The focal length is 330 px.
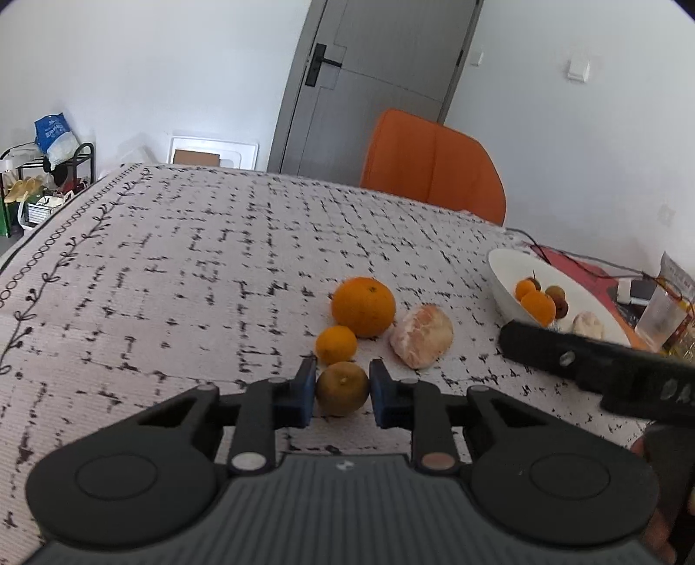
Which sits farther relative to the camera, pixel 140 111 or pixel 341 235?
pixel 140 111

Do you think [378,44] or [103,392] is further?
[378,44]

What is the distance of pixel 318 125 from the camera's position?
4.861 ft

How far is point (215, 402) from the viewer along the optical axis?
0.085 m

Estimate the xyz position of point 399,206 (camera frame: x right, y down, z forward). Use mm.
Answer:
(85, -131, 486)

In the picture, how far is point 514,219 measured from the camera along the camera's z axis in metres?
1.129

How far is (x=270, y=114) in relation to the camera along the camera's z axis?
4.623 feet

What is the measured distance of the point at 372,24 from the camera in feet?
3.920

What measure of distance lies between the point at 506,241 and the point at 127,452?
565 mm

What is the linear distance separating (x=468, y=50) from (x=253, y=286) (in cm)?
188.4

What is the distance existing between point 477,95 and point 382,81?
1.601ft

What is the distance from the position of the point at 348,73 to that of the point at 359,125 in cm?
29.2

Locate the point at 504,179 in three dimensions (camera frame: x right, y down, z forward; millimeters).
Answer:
(667, -465, 1177)

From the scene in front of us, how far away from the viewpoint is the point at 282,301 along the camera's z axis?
8.69 inches

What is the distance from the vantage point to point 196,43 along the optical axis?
3.559 feet

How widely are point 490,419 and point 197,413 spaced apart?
0.077 meters

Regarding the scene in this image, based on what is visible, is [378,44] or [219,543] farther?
[378,44]

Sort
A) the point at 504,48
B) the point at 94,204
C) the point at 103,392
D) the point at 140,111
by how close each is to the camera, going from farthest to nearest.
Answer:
the point at 140,111
the point at 504,48
the point at 94,204
the point at 103,392

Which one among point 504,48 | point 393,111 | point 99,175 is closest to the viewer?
point 393,111

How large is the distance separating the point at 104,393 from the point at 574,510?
0.180m

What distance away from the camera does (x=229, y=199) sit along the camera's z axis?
0.339 meters

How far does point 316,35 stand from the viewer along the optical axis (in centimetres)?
119.0

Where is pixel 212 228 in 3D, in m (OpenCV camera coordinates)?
(-0.120, -0.056, 0.272)
